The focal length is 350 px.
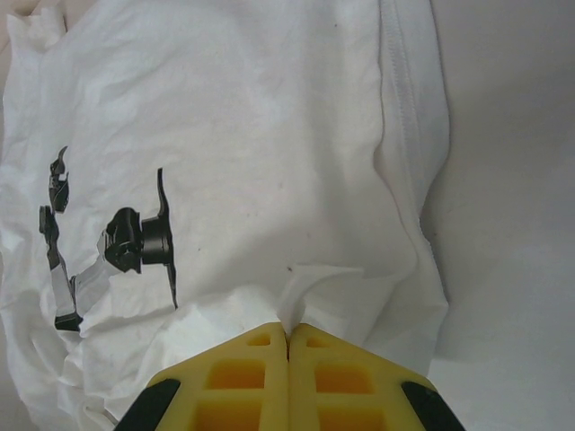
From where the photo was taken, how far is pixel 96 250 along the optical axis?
0.347 meters

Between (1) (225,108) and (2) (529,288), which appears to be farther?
(1) (225,108)

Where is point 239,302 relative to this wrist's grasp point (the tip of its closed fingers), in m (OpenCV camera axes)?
(-0.031, 0.022, 0.131)

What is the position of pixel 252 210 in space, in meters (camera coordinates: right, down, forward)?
(-0.021, -0.003, 0.225)

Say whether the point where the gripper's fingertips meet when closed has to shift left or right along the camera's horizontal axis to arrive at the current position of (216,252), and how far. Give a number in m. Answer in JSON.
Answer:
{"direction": "left", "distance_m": 0.050}

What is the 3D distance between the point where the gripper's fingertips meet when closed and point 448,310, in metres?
0.092

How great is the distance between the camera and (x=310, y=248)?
0.650ft

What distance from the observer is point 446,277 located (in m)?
0.154

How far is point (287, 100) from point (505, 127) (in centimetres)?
11.7

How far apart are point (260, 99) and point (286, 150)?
1.61 inches

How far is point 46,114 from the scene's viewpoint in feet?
1.520

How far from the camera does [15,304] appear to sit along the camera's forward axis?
1.549 feet

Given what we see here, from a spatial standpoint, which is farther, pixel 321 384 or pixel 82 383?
pixel 82 383

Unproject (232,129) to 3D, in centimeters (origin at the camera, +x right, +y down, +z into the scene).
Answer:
(-3.6, -5.9, 24.1)

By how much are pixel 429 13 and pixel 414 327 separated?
0.472ft

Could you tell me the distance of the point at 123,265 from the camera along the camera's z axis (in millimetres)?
316

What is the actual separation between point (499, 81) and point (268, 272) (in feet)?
0.499

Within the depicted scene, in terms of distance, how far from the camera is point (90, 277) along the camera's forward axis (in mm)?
358

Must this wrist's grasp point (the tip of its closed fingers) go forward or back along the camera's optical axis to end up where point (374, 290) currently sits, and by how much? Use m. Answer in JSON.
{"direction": "forward", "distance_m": 0.075}

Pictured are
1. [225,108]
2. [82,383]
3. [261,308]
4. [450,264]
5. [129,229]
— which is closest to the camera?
[450,264]

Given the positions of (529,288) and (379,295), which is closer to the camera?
(529,288)

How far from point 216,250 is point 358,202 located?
111 mm

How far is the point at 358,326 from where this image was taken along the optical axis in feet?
0.540

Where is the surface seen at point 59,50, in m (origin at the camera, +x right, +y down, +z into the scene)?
(-0.282, -0.206, 0.435)

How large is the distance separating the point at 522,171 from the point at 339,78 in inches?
3.94

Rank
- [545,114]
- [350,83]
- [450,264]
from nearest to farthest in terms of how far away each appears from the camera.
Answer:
[545,114] → [450,264] → [350,83]

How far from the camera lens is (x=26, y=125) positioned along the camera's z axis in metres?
0.513
